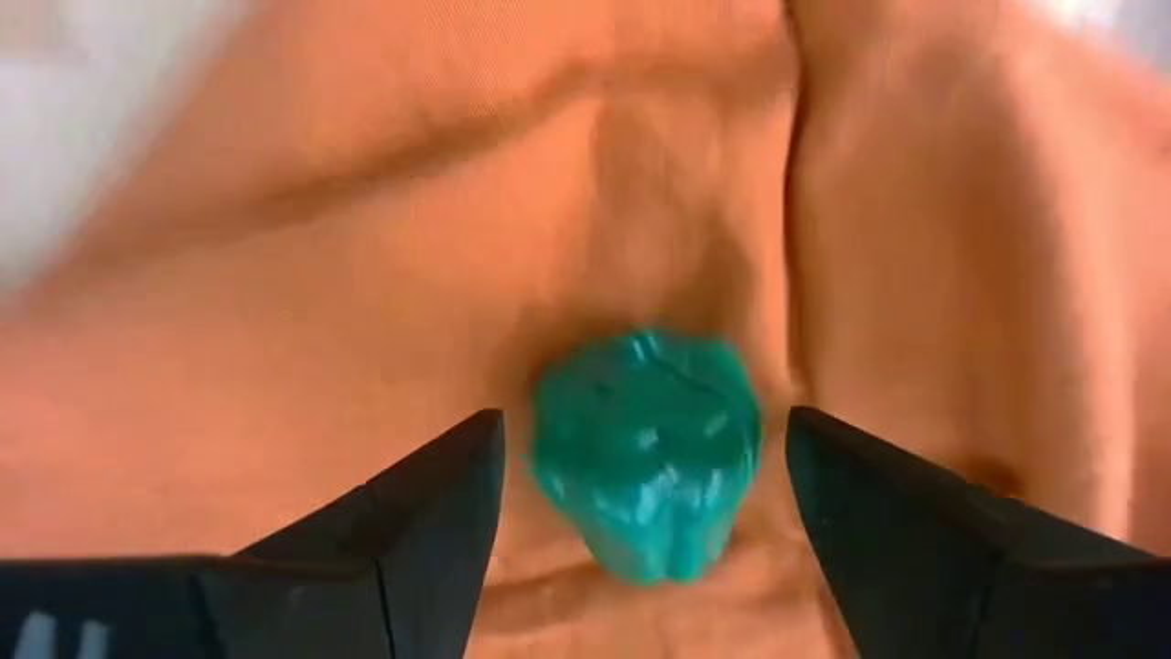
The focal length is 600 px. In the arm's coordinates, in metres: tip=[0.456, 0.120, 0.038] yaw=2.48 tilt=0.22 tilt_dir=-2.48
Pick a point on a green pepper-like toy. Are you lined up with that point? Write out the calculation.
Green pepper-like toy: at (644, 449)
Where the gripper would land: (656, 430)
Offset right in the picture: about -0.001 m
Offset up in the picture: about -0.003 m
Picture right, in the arm's axes = (cos(yaw), sin(yaw)) = (cos(2.48), sin(2.48)) = (-0.789, 0.614)
Picture up, in the arm's axes = (-sin(yaw), cos(yaw)) = (-0.614, -0.789)
Move = offset right * picture right + offset up * picture up = -0.001 * (-0.789, 0.614) + (-0.003) * (-0.614, -0.789) = (0.003, 0.002) m
Goal = tip + move = (0.456, 0.120) + (0.003, 0.002) = (0.459, 0.122) m
Distance to move = sqrt(0.003^2 + 0.002^2) = 0.004 m
Lined up (within 0.02 m)? 0.004 < 0.02, so yes
